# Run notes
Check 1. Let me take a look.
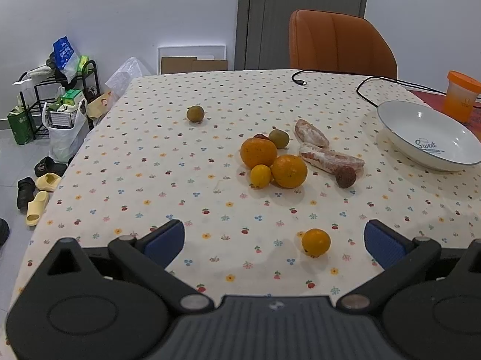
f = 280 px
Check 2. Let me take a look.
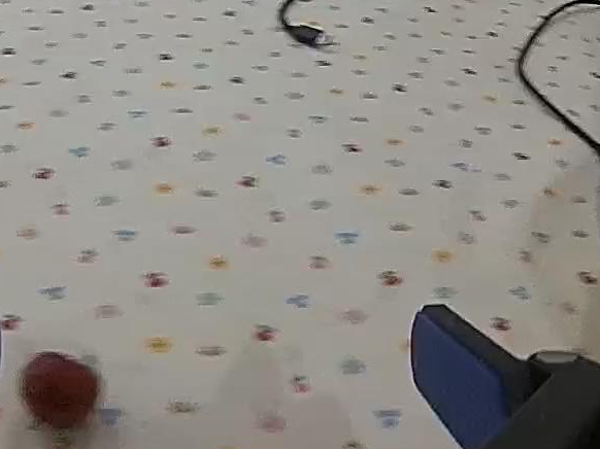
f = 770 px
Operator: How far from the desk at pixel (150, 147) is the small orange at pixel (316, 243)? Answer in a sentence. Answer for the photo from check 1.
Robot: The straight-line distance between the small orange at pixel (316, 243) and the desk at pixel (150, 147) is 25.7 cm.
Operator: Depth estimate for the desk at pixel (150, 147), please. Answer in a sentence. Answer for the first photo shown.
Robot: Seen from the camera, the desk at pixel (150, 147) lies at a depth of 35.1 cm.
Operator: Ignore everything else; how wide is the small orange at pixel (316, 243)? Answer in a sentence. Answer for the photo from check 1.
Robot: Edge to edge, the small orange at pixel (316, 243) spans 2.5 cm.
